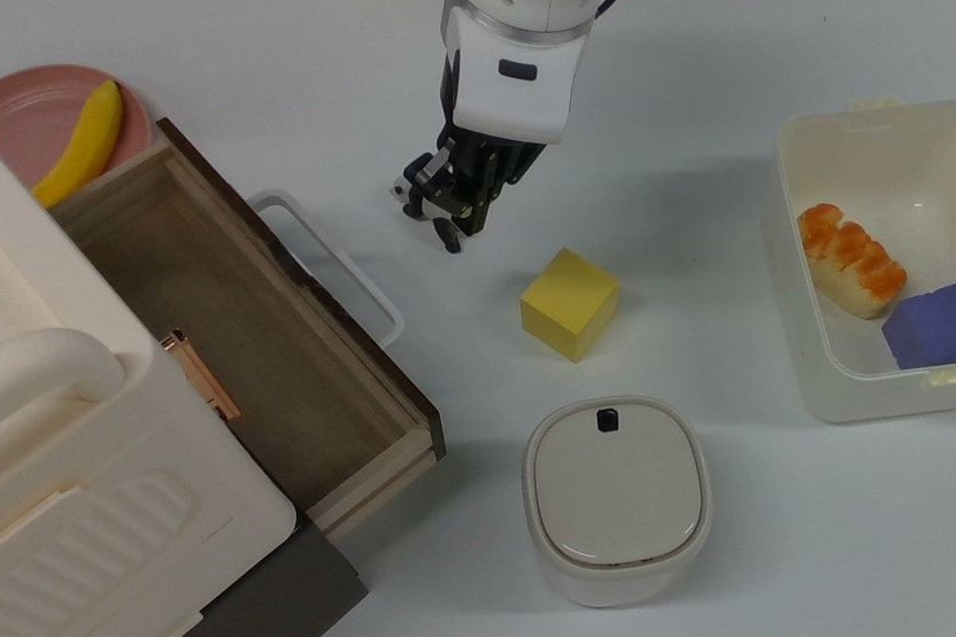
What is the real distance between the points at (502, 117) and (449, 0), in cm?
8.0
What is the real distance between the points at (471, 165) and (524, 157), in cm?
6.2
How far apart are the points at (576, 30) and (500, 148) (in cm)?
13.5
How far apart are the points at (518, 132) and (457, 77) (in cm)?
4.4
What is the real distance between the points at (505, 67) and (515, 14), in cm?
2.8
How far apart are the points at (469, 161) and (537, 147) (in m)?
0.072
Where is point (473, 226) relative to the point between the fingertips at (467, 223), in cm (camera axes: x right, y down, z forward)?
0.7, 0.4, -1.3
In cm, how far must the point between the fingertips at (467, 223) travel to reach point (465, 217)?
2.6
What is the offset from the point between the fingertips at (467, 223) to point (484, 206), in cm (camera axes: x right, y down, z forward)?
1.6, -0.9, -2.7
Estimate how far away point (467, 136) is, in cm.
64.5
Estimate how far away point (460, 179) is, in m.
0.728
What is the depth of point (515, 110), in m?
0.558
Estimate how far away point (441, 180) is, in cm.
67.7
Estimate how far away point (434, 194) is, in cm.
67.0
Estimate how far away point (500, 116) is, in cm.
55.8
